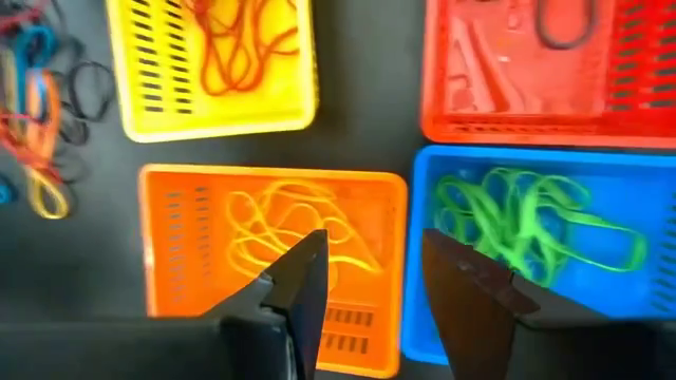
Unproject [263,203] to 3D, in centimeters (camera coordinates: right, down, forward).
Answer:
(-5.1, 1.0, 24.0)

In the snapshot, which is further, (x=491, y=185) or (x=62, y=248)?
(x=62, y=248)

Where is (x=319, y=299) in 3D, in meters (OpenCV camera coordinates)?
(-0.004, 0.028, 0.089)

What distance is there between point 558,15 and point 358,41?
0.376 feet

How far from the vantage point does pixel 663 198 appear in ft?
0.63

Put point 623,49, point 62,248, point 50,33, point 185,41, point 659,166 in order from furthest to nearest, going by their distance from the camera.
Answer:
point 62,248 > point 50,33 > point 185,41 > point 623,49 > point 659,166

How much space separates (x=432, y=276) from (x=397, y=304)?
0.317 feet

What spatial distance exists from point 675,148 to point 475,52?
10.6 cm

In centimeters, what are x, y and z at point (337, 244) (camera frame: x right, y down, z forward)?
(0.1, 3.8, 23.6)

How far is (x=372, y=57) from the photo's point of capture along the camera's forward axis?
0.22 meters

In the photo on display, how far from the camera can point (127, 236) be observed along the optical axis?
0.28 meters

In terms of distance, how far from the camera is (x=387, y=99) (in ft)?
0.73

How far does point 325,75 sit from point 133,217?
0.625 ft

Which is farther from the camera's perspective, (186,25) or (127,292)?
(127,292)

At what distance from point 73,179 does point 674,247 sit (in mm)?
416

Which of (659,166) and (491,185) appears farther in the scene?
(491,185)

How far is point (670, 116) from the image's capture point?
15.2 centimetres

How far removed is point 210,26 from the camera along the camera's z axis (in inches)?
9.23

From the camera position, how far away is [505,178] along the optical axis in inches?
7.96

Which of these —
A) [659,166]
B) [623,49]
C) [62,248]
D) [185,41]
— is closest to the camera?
[659,166]

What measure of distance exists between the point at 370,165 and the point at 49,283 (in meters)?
0.30

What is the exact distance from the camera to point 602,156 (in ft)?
0.49

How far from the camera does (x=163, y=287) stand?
8.49 inches
